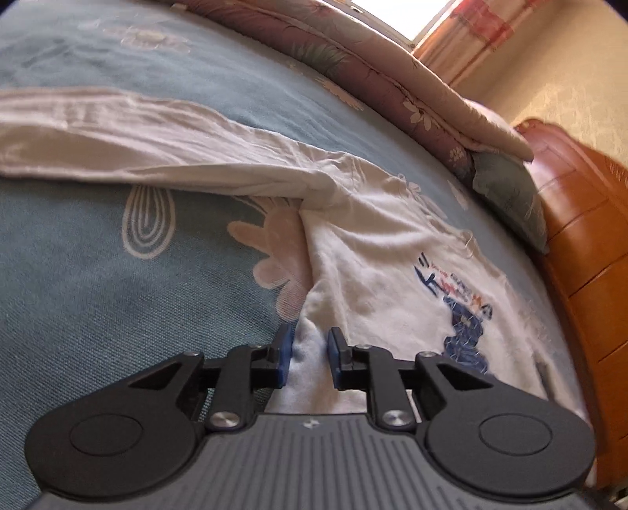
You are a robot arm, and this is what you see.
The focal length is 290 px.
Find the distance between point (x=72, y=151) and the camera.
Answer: Point (x=72, y=151) sits about 129 millimeters away.
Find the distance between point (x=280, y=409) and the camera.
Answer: Point (x=280, y=409) sits about 118 millimeters away.
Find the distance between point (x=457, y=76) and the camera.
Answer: Point (x=457, y=76) sits about 1784 millimeters away.
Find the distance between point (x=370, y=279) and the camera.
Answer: Point (x=370, y=279) sits about 227 millimeters away.
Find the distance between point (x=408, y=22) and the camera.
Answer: Point (x=408, y=22) sits about 1692 millimeters away.
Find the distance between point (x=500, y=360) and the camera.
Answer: Point (x=500, y=360) sits about 272 millimeters away.
